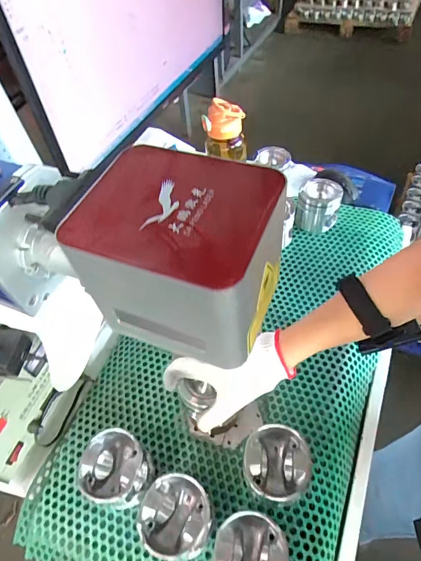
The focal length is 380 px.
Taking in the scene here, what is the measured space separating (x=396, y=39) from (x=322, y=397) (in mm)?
2582

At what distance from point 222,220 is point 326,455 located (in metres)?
0.409

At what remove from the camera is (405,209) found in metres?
1.473

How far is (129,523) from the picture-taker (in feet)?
1.550

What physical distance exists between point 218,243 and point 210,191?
0.042 metres

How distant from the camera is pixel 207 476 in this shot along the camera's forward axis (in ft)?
1.622

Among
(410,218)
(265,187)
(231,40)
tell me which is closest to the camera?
(265,187)

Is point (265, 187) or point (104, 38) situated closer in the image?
point (265, 187)

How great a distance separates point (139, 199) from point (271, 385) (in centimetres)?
28.3

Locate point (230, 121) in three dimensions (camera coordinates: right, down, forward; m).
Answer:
(0.039, -0.321, 0.773)

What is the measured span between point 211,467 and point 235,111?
0.645m

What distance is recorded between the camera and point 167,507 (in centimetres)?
44.2

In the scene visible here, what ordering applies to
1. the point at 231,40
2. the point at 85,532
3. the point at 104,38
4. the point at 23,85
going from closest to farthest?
the point at 23,85 → the point at 85,532 → the point at 104,38 → the point at 231,40

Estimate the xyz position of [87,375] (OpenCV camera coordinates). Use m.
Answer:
(-0.191, 0.148, 0.594)

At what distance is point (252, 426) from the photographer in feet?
1.762

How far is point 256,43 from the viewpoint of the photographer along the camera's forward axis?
251.5 centimetres

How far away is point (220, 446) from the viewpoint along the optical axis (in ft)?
1.704

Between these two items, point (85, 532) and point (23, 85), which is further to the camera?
point (85, 532)

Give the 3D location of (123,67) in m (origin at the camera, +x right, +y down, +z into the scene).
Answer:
(-0.259, -0.634, 1.139)

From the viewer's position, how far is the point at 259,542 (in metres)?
0.425

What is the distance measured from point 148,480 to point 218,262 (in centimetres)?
40.3

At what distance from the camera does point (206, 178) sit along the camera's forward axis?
24.3cm

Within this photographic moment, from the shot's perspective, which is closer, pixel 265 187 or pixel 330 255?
pixel 265 187
